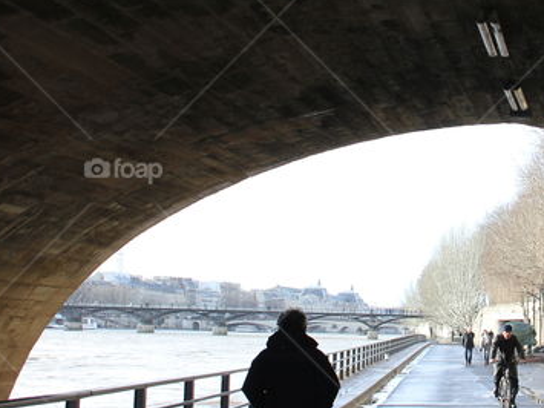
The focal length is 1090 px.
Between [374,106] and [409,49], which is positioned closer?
[409,49]

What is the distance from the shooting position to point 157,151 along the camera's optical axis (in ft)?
43.9

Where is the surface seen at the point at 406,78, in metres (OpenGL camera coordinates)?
(1.54, 1.42, -12.35)

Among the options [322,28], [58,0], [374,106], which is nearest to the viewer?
[58,0]

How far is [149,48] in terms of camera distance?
9.82m

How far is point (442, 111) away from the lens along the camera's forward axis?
14.4 meters

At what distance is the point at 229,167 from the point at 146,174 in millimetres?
1687

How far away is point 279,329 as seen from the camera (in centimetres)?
765

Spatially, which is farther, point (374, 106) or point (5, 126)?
point (374, 106)

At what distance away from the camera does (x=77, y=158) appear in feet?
40.7

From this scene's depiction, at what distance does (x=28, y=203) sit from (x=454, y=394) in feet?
50.5

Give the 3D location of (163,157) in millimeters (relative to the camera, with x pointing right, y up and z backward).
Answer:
(-1327, 579, -13773)

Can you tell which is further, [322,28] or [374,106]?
[374,106]

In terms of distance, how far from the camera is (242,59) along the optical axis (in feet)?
34.8

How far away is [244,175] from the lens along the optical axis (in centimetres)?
1641

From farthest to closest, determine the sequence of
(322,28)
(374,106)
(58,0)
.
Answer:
1. (374,106)
2. (322,28)
3. (58,0)

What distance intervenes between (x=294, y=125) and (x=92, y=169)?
101 inches

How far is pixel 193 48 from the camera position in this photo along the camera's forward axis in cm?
1003

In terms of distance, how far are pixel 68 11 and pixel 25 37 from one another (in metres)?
0.49

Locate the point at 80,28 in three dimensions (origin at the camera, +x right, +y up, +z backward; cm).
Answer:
(-153, 142, -905)

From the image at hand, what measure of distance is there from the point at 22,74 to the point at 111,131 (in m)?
2.34

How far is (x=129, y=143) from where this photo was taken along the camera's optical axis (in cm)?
1259

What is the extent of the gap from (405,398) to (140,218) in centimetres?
1031
